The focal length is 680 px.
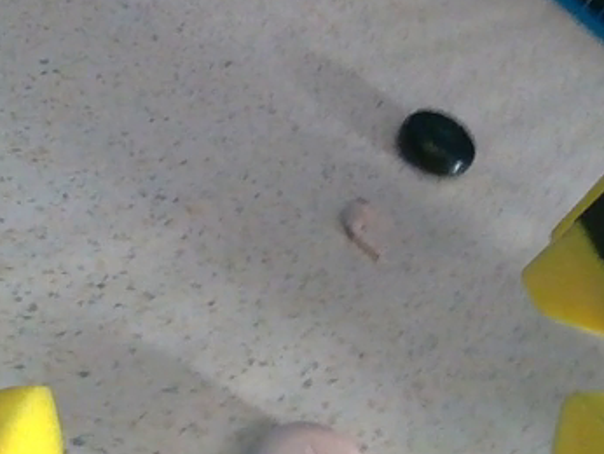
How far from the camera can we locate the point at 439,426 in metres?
0.310

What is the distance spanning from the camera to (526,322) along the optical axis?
14.53 inches

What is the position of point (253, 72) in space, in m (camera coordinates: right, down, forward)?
(-0.030, -0.096, 0.417)

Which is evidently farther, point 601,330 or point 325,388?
point 325,388

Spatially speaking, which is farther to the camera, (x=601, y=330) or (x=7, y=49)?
(x=7, y=49)

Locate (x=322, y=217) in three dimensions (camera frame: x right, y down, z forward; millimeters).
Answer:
(11, -6, 363)

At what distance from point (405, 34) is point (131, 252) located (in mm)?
303

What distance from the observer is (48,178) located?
31.6cm

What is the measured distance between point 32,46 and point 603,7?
56.7 cm

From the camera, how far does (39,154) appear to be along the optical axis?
1.058 feet

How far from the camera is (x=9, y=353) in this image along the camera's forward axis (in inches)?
10.31

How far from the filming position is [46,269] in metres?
0.288

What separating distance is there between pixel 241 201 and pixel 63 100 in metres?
0.107

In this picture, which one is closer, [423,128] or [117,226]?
[117,226]

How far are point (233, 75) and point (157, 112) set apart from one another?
2.47 inches

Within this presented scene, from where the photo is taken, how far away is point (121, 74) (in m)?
0.376

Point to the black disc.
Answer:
(437, 142)

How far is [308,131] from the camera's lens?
0.401 metres
